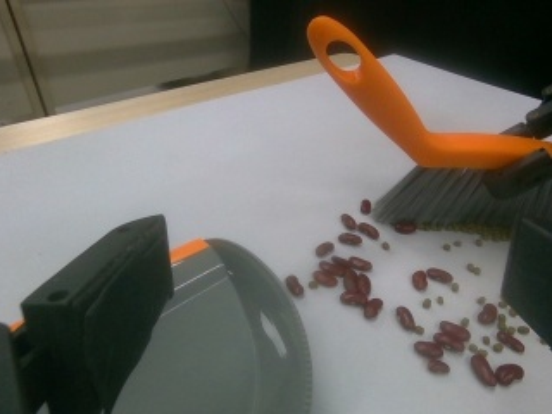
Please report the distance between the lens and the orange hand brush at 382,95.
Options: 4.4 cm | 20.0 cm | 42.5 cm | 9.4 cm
20.0 cm
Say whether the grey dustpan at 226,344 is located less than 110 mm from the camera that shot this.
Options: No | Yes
No
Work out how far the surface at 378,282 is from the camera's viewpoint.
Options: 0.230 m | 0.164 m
0.230 m
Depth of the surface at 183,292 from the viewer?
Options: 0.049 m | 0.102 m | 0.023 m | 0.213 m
0.213 m
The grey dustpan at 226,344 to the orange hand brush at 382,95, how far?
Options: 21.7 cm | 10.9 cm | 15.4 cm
15.4 cm
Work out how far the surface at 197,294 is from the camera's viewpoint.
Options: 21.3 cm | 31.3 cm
21.3 cm
